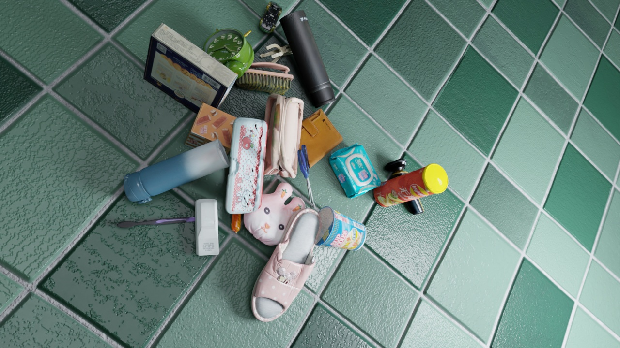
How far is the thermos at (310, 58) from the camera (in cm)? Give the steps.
Edges: (290, 12), (324, 105)
Real size across the view ≈ 25.7 cm
Apparent size = √((324 − 290)² + (105 − 12)²) = 99 px
Focal length ≈ 440 px
Distance = focal length × real size / apparent size = 440 × 25.7 / 99 = 114.2 cm
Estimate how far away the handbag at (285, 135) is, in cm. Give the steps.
Edges: (289, 97), (281, 176)
Real size across the view ≈ 17.7 cm
Apparent size = √((289 − 281)² + (176 − 97)²) = 79 px
Distance = focal length × real size / apparent size = 440 × 17.7 / 79 = 98.6 cm
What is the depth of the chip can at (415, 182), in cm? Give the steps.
Edges: (373, 194), (447, 175)
Real size across the view ≈ 19.0 cm
Apparent size = √((447 − 373)² + (194 − 175)²) = 76 px
Distance = focal length × real size / apparent size = 440 × 19.0 / 76 = 110.0 cm
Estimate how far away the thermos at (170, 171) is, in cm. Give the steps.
Edges: (124, 193), (226, 152)
Real size across the view ≈ 22.9 cm
Apparent size = √((226 − 124)² + (193 − 152)²) = 110 px
Distance = focal length × real size / apparent size = 440 × 22.9 / 110 = 91.6 cm
